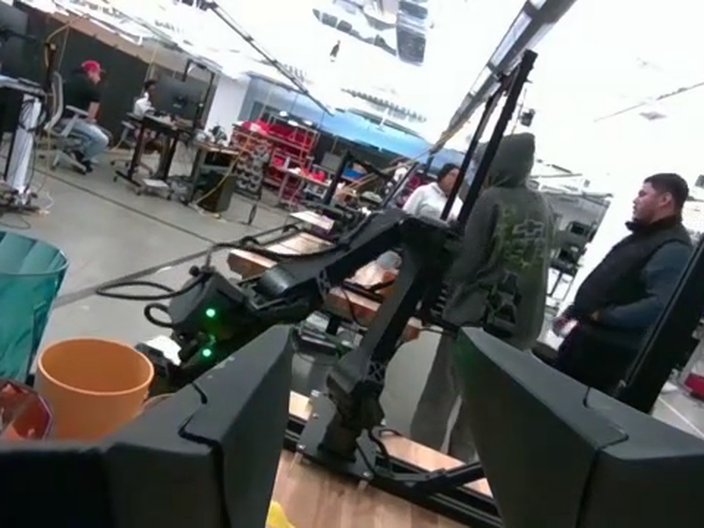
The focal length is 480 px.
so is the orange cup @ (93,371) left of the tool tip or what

Yes.

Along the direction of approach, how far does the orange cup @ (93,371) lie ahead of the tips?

Roughly 0.226 meters ahead of the tips.

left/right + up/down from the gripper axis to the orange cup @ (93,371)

Move 0.206 meters left and 0.150 meters down.

